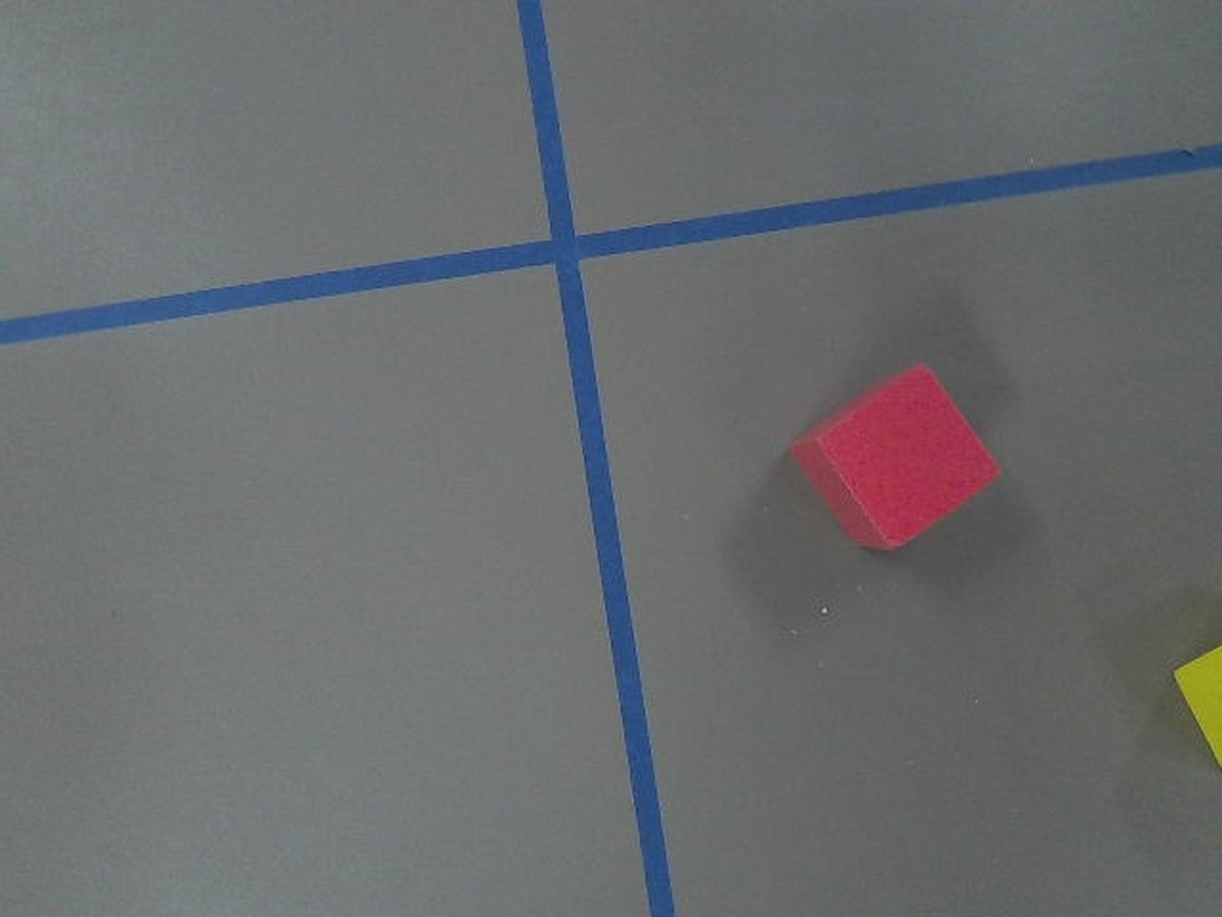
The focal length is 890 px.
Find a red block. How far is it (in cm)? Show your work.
Position in the image: (898, 459)
Edges: (854, 401), (936, 519)
Span in pixels = sqrt((936 - 854)^2 + (519 - 401)^2) = 144 px
True span ≈ 5.1 cm
Distance from the camera = focal length * true span / span in pixels = 890 * 5.1 / 144 = 31.5 cm
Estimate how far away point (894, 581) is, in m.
0.367
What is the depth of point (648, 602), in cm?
36.6
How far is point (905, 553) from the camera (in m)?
0.368
